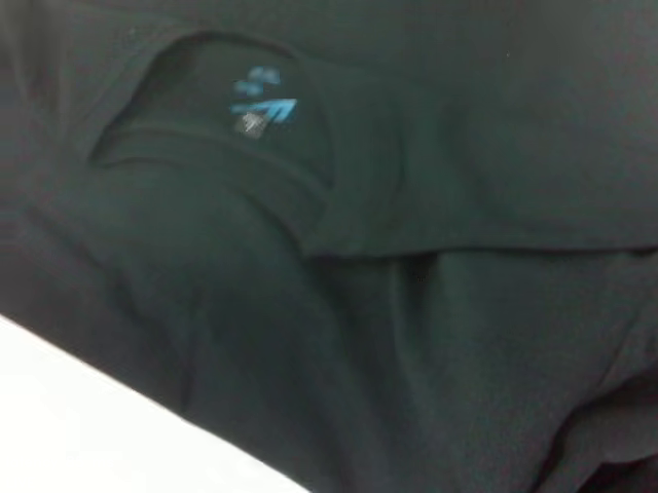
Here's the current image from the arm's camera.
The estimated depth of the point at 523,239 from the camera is 26.3 centimetres.
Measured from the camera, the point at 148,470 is 27.5 centimetres away.
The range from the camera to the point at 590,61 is 28.2 centimetres.
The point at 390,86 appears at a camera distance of 31.7 centimetres.
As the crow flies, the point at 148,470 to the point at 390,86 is 21.5 centimetres.
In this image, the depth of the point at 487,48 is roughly 30.4 centimetres.
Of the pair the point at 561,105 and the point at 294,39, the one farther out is the point at 294,39.
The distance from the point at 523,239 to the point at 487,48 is 10.2 centimetres.
